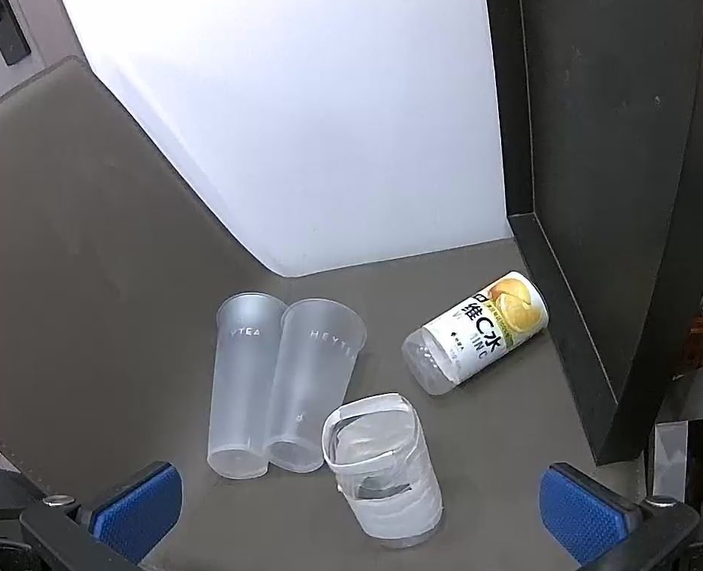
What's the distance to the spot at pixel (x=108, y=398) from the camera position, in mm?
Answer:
471mm
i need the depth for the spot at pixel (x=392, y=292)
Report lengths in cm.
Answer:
62.4cm
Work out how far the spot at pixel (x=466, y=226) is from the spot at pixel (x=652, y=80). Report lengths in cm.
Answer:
39.3cm
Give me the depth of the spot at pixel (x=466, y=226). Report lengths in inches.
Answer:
25.9in
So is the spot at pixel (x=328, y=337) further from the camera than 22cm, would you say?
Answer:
Yep
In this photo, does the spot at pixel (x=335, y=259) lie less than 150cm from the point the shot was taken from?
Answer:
Yep
